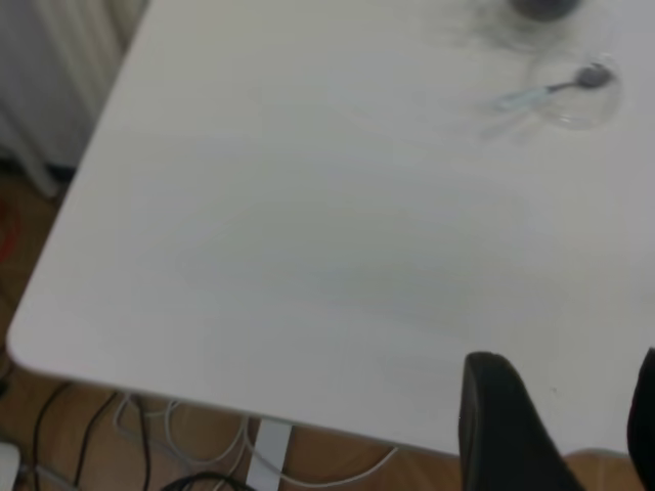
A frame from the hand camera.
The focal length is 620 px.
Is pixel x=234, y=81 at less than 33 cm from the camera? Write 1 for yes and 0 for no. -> 0
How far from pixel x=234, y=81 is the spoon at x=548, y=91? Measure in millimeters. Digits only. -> 293
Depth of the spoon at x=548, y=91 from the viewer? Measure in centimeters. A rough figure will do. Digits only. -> 58
